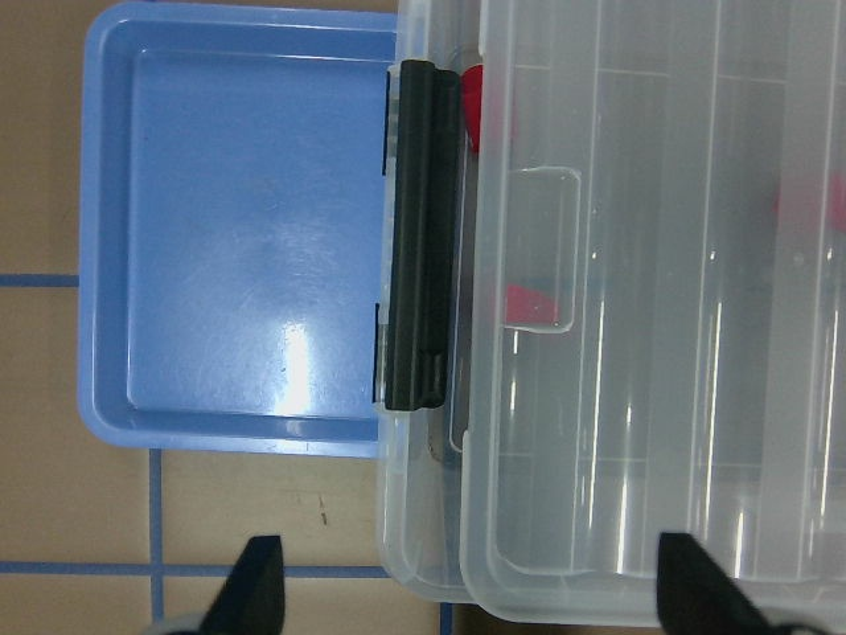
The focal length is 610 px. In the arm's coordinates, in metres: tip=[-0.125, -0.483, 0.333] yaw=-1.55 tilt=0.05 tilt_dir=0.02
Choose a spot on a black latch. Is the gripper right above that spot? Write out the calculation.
Black latch: at (430, 131)
Where the gripper would land: (449, 407)
Error right in the image ≈ -0.010 m
Error up in the image ≈ 0.147 m
Image right, in the arm's axes = (cos(yaw), sin(yaw)) = (cos(-1.55), sin(-1.55)) = (0.021, -1.000)
Image up, in the arm's axes = (-sin(yaw), cos(yaw)) = (1.000, 0.021)
Move = error right × image right + error up × image up = -0.010 × (0.021, -1.000) + 0.147 × (1.000, 0.021) = (0.147, 0.013) m
Goal = tip + move = (-0.125, -0.483) + (0.147, 0.013) = (0.022, -0.470) m
Length of the move = √(0.147² + 0.013²) = 0.148 m
Lined up (within 0.02 m)? 0.148 ≥ 0.02, so no
